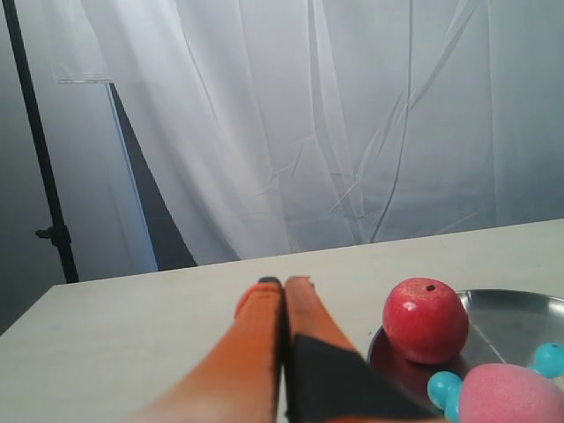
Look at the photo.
| larger camera distance pixel column 245, row 139 or pixel column 326, row 368 | Pixel column 245, row 139. |
| larger camera distance pixel column 261, row 327 or pixel column 497, row 79 | Pixel column 497, row 79. |
| pixel column 315, row 203 distance from lens | 84 cm. |
| pixel column 284, row 166 distance to camera | 83 cm. |
| distance from camera to pixel column 294, row 33 | 77 cm. |
